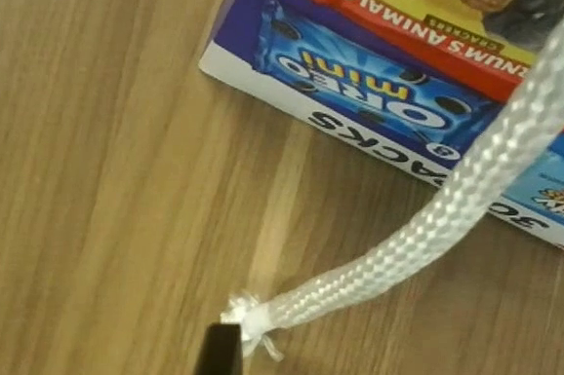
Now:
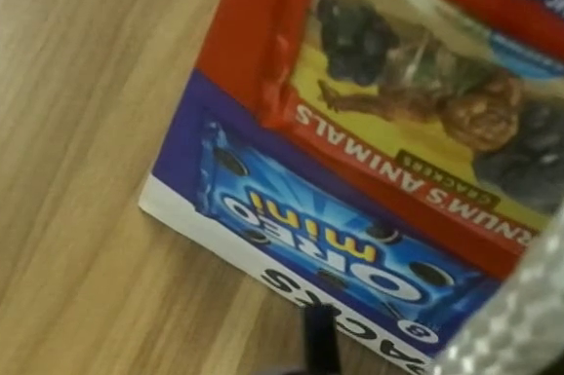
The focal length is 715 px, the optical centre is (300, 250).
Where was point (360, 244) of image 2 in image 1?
[395, 86]
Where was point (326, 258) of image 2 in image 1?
[366, 99]
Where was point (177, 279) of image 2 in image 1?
[238, 127]
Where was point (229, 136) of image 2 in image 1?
[286, 10]
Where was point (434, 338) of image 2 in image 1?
[456, 155]
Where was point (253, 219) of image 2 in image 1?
[304, 73]
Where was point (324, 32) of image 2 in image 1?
out of view
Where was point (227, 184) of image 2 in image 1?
[282, 47]
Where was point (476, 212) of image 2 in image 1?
[486, 56]
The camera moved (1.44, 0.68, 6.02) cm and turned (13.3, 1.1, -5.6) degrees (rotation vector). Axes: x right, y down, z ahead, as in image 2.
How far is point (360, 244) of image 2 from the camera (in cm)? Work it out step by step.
Match in image 1: (395, 86)
Lens distortion: small
With the camera's turn undone = (395, 86) rotated by (-13.3, -1.1, 5.6) degrees = (386, 264)
Parallax in x = 386 - 360 = 26 px
Pixels from centre = 386 - 300 = 86 px
Depth = (focal length * move right - pixels from centre * move ahead) / parallax = (715 * 1.44 - 86 * 6.02) / 26 = (1029.6 - 517.72) / 26 = 511.88 / 26 = 19.7 cm
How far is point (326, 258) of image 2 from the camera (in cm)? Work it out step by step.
Match in image 1: (366, 99)
Lens distortion: small
With the camera's turn undone = (366, 99) rotated by (-13.3, -1.1, 5.6) degrees = (357, 273)
Parallax in x = 357 - 326 = 31 px
Pixels from centre = 357 - 300 = 57 px
Depth = (focal length * move right - pixels from centre * move ahead) / parallax = (715 * 1.44 - 57 * 6.02) / 31 = (1029.6 - 343.14) / 31 = 686.46 / 31 = 22.1 cm
